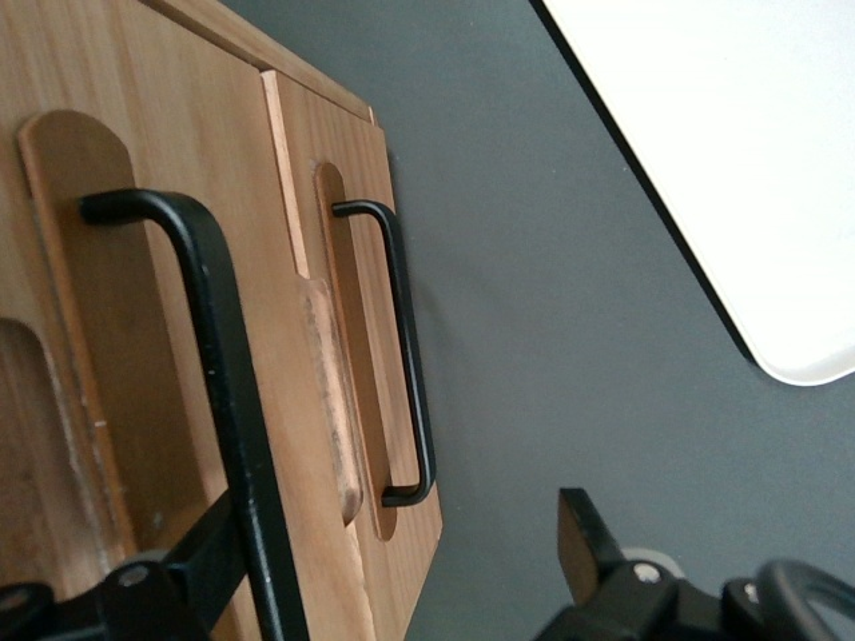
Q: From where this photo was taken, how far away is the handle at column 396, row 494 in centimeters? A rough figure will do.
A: 29 centimetres
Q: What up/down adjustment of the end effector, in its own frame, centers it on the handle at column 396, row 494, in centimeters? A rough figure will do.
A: down by 6 centimetres
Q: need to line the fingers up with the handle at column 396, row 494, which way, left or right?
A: left
